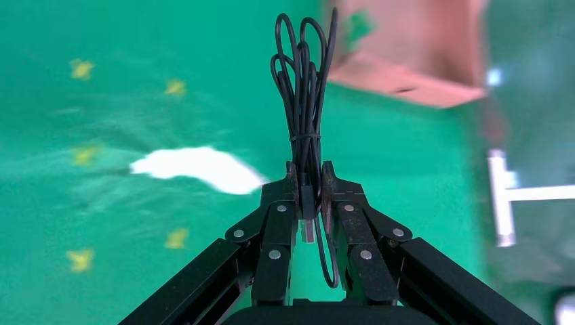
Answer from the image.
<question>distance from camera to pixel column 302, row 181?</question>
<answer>Approximately 0.146 metres</answer>
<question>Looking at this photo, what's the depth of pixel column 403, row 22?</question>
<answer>Approximately 0.372 metres</answer>
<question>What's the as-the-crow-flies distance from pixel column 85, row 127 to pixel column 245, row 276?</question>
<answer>Approximately 0.205 metres</answer>
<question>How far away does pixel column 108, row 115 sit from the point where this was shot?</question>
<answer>Approximately 0.235 metres</answer>
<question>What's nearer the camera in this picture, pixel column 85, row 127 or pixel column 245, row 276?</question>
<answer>Pixel column 245, row 276</answer>
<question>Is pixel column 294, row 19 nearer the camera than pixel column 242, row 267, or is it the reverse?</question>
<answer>Pixel column 242, row 267</answer>
